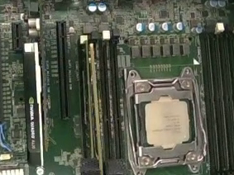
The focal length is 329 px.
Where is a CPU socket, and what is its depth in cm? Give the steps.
Pixel: (164, 124)
Endpoints: (160, 79), (168, 166)
Span in pixels = √((168 − 160)² + (166 − 79)²) = 87 px
Real span ≈ 8.3 cm
Depth = focal length × real span ÷ span in pixels = 329 × 8.3 ÷ 87 = 31.4 cm
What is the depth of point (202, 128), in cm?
31.9
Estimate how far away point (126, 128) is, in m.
0.31
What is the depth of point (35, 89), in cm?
23.3
